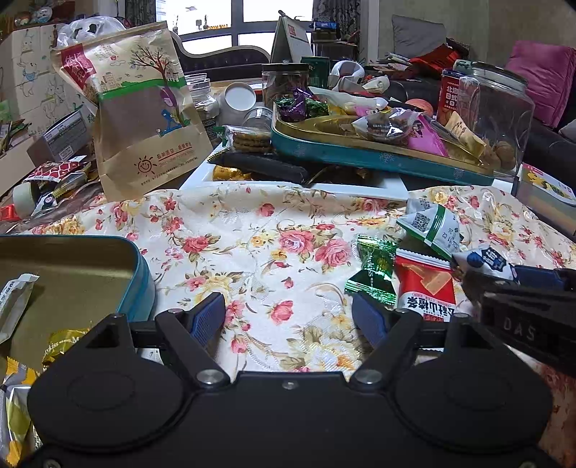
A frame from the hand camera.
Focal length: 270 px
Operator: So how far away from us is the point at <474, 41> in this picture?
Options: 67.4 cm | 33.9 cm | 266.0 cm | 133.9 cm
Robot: 133.9 cm
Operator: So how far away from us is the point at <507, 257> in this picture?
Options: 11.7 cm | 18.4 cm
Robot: 18.4 cm
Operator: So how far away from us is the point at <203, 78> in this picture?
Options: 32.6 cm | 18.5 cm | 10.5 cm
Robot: 32.6 cm
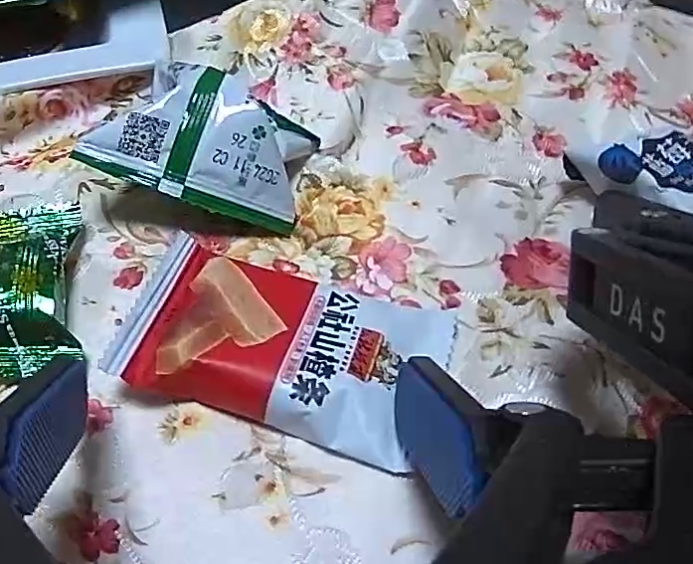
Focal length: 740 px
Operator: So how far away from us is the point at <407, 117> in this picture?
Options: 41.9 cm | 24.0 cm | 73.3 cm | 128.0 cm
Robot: 24.0 cm
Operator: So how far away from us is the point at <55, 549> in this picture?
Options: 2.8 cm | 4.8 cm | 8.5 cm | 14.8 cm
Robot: 14.8 cm
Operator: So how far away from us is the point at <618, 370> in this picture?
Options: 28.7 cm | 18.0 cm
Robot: 18.0 cm
